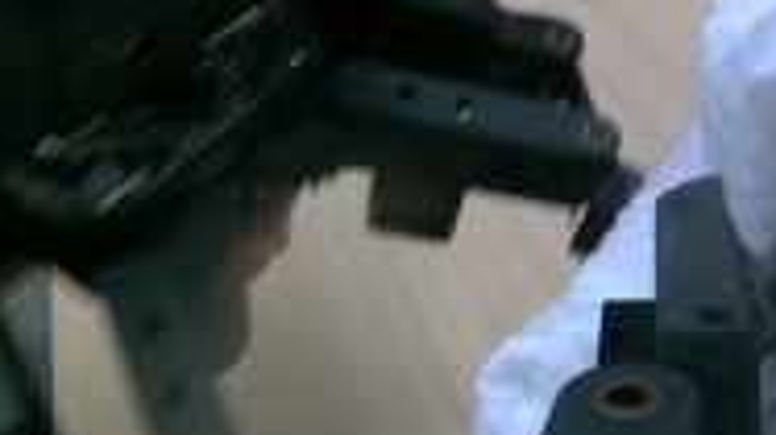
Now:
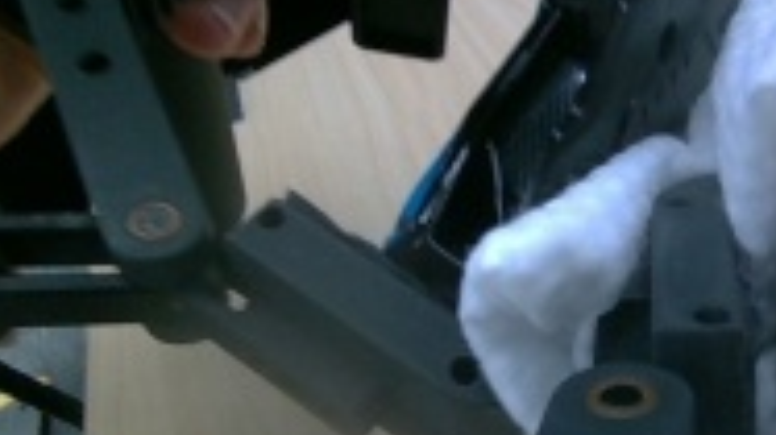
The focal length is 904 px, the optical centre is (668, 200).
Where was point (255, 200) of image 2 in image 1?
hidden
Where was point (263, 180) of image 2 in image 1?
hidden
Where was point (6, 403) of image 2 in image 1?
out of view
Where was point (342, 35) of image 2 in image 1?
hidden
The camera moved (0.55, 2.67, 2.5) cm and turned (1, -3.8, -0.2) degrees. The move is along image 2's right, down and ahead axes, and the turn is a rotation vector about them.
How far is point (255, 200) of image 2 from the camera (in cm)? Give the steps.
Same point in image 1: hidden, so can't triangulate
Estimated depth ≈ 38.8 cm
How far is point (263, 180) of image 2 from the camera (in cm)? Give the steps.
Same point in image 1: hidden, so can't triangulate
Estimated depth ≈ 39.6 cm
